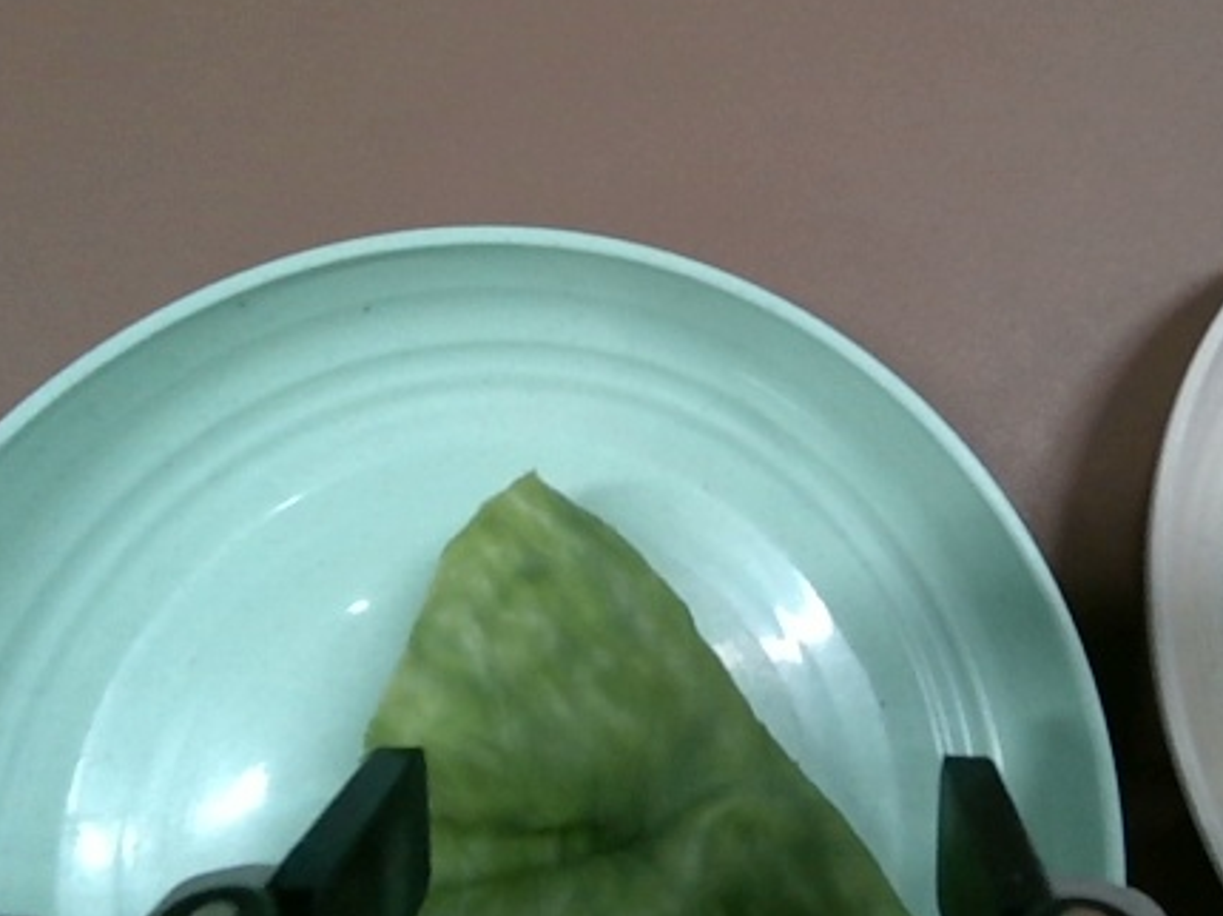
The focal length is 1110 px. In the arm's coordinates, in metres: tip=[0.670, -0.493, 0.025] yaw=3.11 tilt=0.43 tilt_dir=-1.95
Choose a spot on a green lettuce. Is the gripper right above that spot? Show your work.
Green lettuce: at (649, 908)
Spot straight below the gripper: (680, 826)
Offset right in the picture ≈ -0.004 m
Offset up in the picture ≈ -0.011 m
Picture right, in the arm's axes = (cos(yaw), sin(yaw)) = (cos(3.11), sin(3.11)) = (-1.000, 0.032)
Picture up, in the arm's axes = (-sin(yaw), cos(yaw)) = (-0.032, -1.000)
Move = offset right · picture right + offset up · picture up = -0.004 · (-1.000, 0.032) + (-0.011) · (-0.032, -1.000) = (0.004, 0.011) m
Target = tip + move = (0.670, -0.493) + (0.004, 0.011) = (0.674, -0.482) m
Length of the move = √(0.004² + 0.011²) = 0.012 m
Lined up (within 0.02 m)? 0.012 < 0.02, so yes
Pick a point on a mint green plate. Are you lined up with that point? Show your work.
Mint green plate: at (112, 655)
Spot straight below the gripper: (680, 826)
Offset right in the picture ≈ -0.090 m
Offset up in the picture ≈ 0.026 m
Picture right, in the arm's axes = (cos(yaw), sin(yaw)) = (cos(3.11), sin(3.11)) = (-1.000, 0.032)
Picture up, in the arm's axes = (-sin(yaw), cos(yaw)) = (-0.032, -1.000)
Move = offset right · picture right + offset up · picture up = -0.090 · (-1.000, 0.032) + 0.026 · (-0.032, -1.000) = (0.089, -0.029) m
Target = tip + move = (0.670, -0.493) + (0.089, -0.029) = (0.759, -0.522) m
Length of the move = √(0.089² + (-0.029)²) = 0.094 m
Lined up (within 0.02 m)? 0.094 ≥ 0.02, so no
